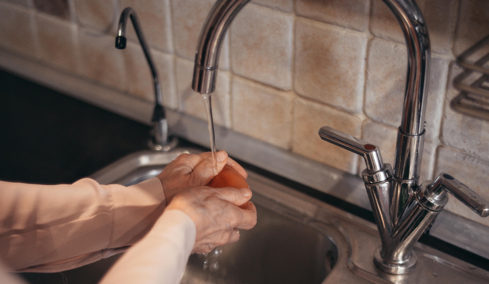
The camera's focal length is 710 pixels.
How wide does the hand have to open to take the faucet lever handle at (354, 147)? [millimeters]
18 mm.
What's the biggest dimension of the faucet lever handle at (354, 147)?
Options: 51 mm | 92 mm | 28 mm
92 mm
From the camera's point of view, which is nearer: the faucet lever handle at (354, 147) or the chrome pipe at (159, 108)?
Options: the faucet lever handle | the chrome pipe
the faucet lever handle
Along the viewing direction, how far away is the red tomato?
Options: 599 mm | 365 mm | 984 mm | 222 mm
984 mm
